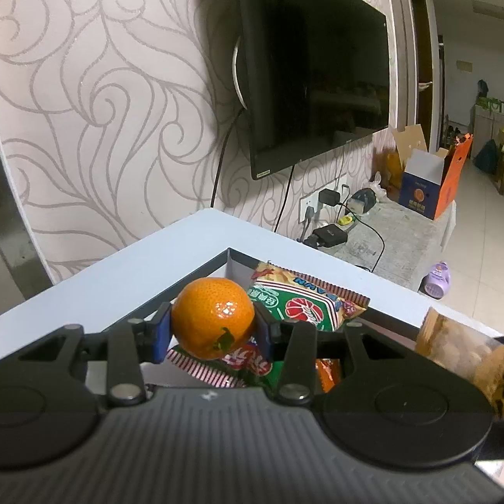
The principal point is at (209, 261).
quick one: x, y, z of the green packet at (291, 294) from the camera in inches? axes x right, y down, z forward. -> [2.3, 1.5, 7.9]
